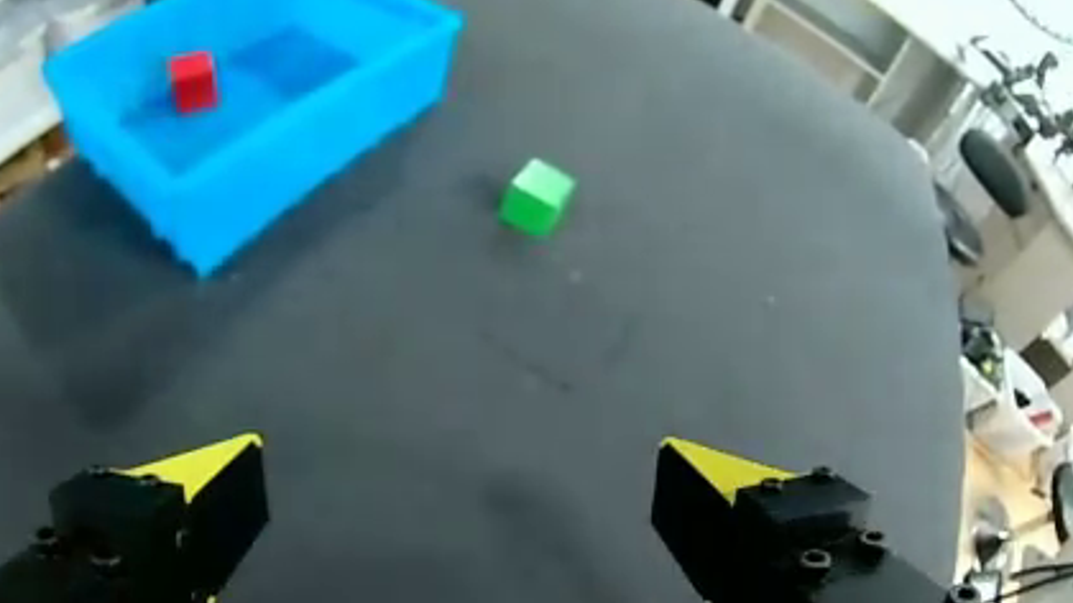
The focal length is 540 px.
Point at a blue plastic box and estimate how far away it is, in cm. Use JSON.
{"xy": [330, 54], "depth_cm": 39.7}
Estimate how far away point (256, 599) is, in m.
0.168
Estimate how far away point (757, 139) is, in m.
0.467
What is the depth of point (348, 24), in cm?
38.1
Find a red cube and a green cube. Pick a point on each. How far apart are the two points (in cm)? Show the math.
Red cube: at (195, 67), depth ≈ 31.4 cm
Green cube: at (542, 190), depth ≈ 30.7 cm
Offset in the image plane ≈ 24.0 cm
Depth offset = 31.4 - 30.7 = 0.7 cm
Straight-line distance = √(offset in the image plane² + depth offset²) = √(24.0² + 0.7²) = 24.0 cm
